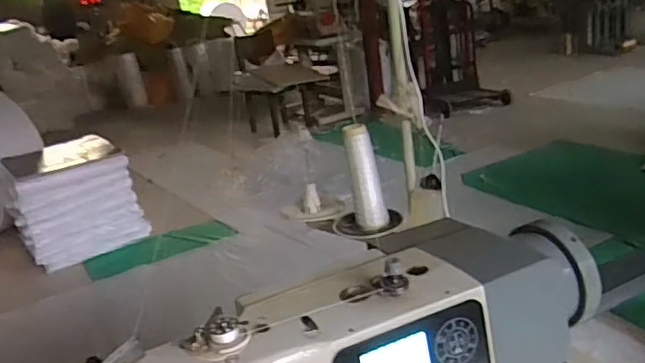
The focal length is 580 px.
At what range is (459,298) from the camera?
49.9 cm

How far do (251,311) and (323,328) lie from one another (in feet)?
0.236

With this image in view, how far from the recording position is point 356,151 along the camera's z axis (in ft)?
3.009

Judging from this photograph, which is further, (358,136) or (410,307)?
(358,136)

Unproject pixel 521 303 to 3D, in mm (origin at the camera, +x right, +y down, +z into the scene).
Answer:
(201, 123, 584)

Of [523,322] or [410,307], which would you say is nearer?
[410,307]

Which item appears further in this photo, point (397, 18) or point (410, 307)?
point (397, 18)

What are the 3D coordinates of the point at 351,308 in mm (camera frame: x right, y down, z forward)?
(24, 108, 494)

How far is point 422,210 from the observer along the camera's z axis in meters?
0.864

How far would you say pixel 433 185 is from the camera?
2.827 ft

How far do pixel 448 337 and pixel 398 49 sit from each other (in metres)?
0.447

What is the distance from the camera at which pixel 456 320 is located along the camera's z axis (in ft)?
1.640

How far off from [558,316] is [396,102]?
383 mm

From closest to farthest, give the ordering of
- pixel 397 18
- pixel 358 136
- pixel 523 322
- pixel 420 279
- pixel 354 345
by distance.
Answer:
pixel 354 345 → pixel 420 279 → pixel 523 322 → pixel 397 18 → pixel 358 136

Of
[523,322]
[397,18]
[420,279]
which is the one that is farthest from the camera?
[397,18]

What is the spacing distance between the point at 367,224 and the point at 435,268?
402 millimetres

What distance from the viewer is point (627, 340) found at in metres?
1.842

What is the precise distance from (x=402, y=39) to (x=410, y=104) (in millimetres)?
93

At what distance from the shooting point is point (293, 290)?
54.2cm

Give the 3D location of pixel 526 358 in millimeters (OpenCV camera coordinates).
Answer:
(206, 179, 584)

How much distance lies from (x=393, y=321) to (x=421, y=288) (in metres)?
0.052

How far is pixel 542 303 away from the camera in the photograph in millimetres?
573

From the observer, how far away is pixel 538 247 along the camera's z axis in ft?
2.009
